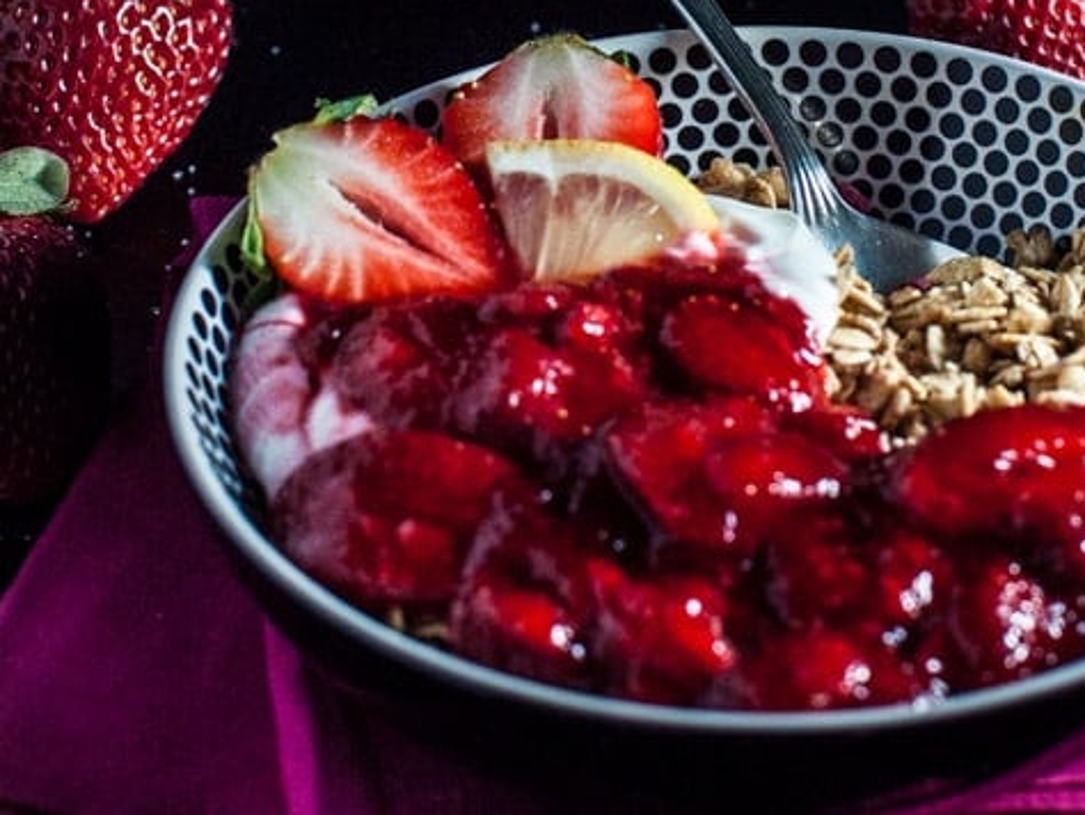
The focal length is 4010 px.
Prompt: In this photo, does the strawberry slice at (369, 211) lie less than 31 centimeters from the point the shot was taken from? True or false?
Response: False

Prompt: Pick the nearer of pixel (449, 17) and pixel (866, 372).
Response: Pixel (866, 372)

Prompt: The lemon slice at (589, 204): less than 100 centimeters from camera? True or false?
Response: True

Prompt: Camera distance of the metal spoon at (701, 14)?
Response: Roughly 57 centimeters

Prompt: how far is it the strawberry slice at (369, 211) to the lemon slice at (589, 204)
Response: Roughly 3 centimeters

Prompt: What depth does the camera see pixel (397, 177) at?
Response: Roughly 52 centimeters

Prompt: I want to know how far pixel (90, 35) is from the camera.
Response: Roughly 58 centimeters

